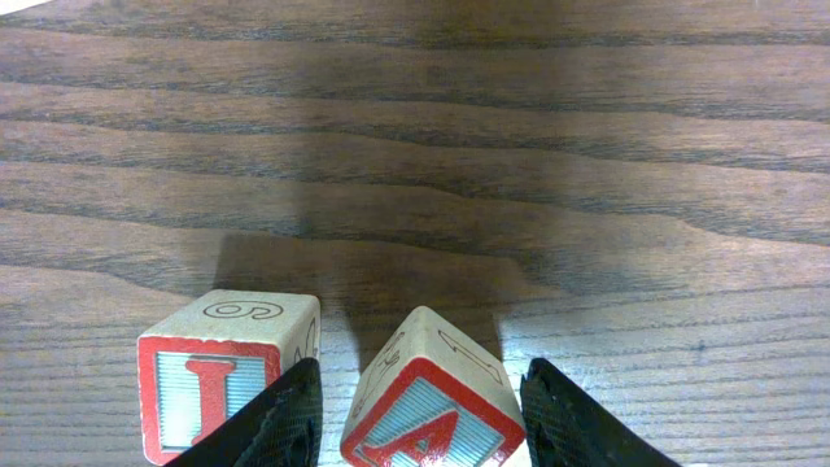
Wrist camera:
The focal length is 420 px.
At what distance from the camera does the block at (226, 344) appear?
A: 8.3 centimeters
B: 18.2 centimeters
A: 8.3 centimeters
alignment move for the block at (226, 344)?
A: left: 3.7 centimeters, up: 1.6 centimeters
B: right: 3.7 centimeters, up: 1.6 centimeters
A: left: 3.7 centimeters, up: 1.6 centimeters
